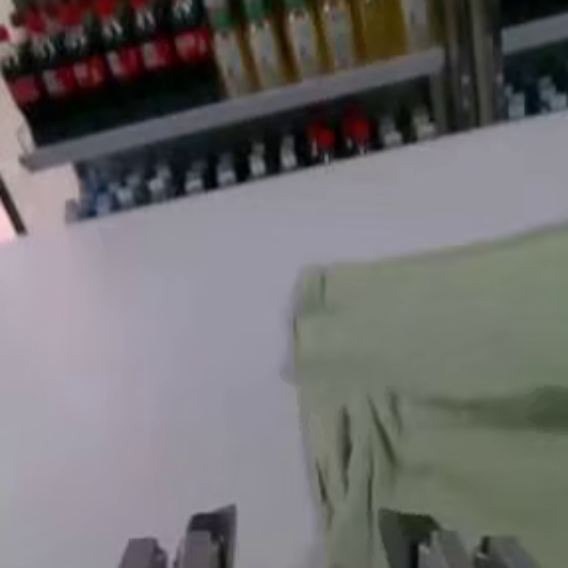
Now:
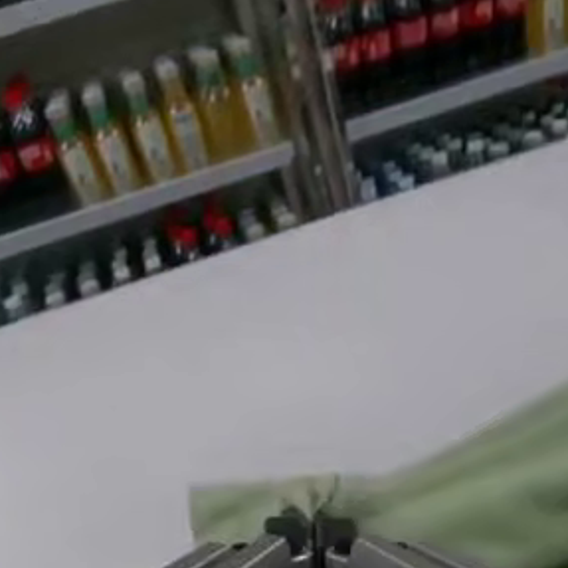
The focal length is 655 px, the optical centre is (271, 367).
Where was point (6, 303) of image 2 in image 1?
[150, 185]
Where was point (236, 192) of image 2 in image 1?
[380, 97]
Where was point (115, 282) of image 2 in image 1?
[251, 175]
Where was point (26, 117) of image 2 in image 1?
[186, 5]
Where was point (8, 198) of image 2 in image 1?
[163, 85]
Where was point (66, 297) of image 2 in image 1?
[204, 185]
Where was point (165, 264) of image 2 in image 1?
[300, 162]
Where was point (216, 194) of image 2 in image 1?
[360, 97]
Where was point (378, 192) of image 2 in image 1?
[528, 110]
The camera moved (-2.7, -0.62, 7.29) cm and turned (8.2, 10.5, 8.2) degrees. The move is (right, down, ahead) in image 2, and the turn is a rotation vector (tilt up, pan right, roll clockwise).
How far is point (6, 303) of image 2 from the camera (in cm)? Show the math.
Same point in image 1: (150, 185)
Lens distortion: small
With the camera's turn undone = (150, 185) rotated by (-8.2, -10.5, -8.2) degrees = (6, 304)
Parallax in y = 304 - 303 = 1 px, too small to triangulate
Depth ≈ 129.9 cm
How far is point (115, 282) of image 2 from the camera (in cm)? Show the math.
Same point in image 1: (251, 175)
Lens distortion: small
With the camera's turn undone = (251, 175) rotated by (-8.2, -10.5, -8.2) degrees = (111, 283)
Parallax in x = 111 - 115 = -4 px, too small to triangulate
Depth ≈ 131.6 cm
